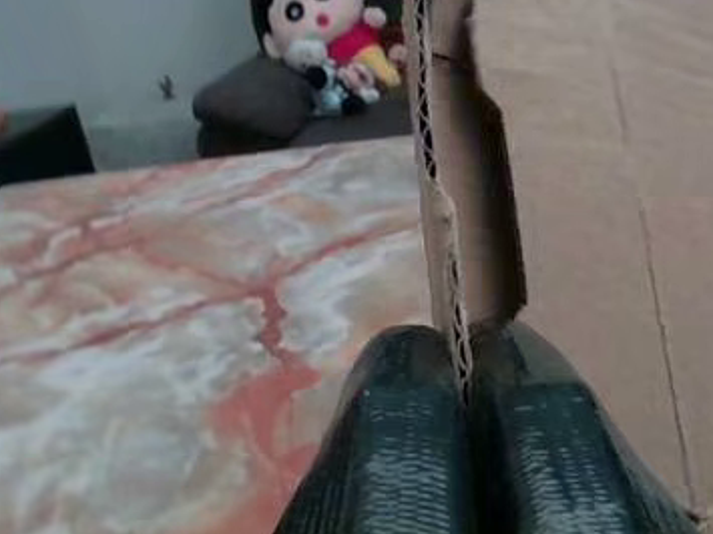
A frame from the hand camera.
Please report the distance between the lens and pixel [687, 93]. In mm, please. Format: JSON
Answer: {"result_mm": 146}
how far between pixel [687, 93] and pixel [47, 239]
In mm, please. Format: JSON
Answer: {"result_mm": 606}
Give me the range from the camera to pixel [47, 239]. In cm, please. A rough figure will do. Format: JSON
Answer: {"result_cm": 67}
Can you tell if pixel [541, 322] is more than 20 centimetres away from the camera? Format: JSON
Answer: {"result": false}
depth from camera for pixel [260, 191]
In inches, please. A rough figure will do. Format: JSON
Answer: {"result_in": 27}
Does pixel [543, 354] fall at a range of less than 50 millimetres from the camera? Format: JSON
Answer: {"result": false}
